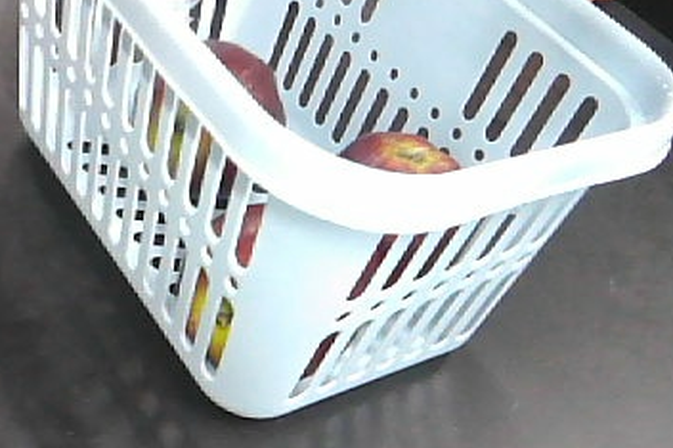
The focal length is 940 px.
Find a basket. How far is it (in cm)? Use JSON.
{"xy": [299, 272], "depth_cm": 31.6}
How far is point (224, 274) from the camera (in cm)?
34.2
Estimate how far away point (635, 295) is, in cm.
52.5
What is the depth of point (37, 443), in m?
0.364
